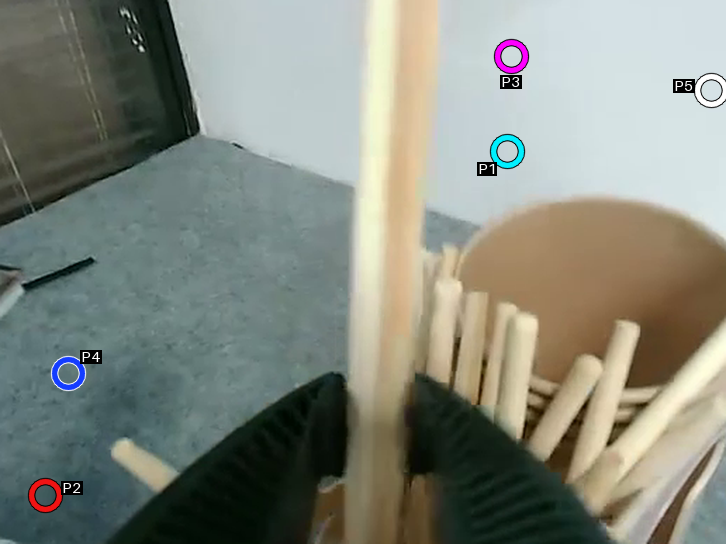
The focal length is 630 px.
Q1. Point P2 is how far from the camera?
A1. 33.2 cm.

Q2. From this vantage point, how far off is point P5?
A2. 33.9 cm.

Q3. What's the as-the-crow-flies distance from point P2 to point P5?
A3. 41.0 cm.

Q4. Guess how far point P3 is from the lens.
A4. 40.8 cm.

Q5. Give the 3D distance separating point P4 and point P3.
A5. 34.3 cm.

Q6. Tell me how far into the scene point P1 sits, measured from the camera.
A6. 44.6 cm.

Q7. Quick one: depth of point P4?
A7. 40.2 cm.

